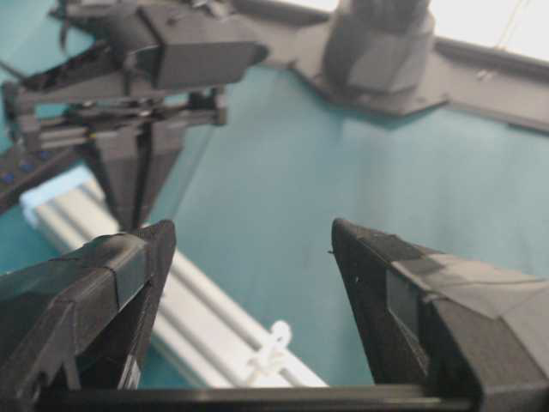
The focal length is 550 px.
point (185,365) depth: 0.380 meters.
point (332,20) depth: 0.664 meters.
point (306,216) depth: 0.522 meters.
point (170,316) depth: 0.397 meters.
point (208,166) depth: 0.557 meters.
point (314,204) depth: 0.535 meters.
